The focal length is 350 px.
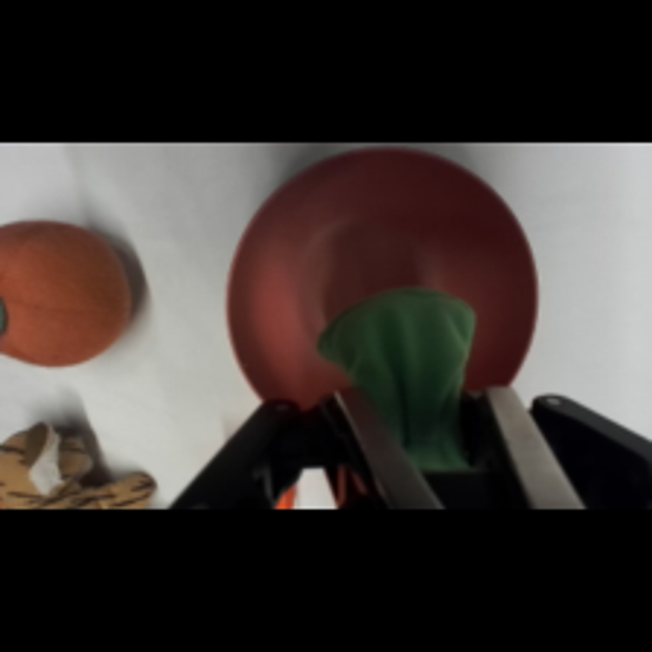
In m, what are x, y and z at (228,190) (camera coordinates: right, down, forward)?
(-0.067, -0.096, 0.240)

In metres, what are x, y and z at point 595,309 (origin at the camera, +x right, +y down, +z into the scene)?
(0.192, -0.015, 0.252)

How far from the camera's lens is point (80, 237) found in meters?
0.21

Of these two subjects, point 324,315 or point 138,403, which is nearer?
point 324,315

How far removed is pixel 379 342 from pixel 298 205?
11.3cm

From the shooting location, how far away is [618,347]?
259 millimetres

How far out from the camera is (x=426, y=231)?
233mm

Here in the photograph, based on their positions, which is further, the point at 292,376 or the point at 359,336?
the point at 292,376

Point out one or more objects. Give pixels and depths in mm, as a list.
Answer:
- pink bowl (382, 234): 238 mm
- green triangle (403, 371): 132 mm

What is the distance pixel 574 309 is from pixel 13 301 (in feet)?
1.17

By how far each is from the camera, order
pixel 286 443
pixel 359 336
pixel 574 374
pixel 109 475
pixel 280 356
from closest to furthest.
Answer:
1. pixel 286 443
2. pixel 359 336
3. pixel 280 356
4. pixel 574 374
5. pixel 109 475

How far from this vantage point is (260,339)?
0.744 ft

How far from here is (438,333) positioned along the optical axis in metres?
0.14

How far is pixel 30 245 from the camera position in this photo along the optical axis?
197mm

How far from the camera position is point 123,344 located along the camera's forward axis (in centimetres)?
27.0

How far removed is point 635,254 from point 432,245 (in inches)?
5.57

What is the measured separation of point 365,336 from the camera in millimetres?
139

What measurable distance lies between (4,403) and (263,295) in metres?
0.24
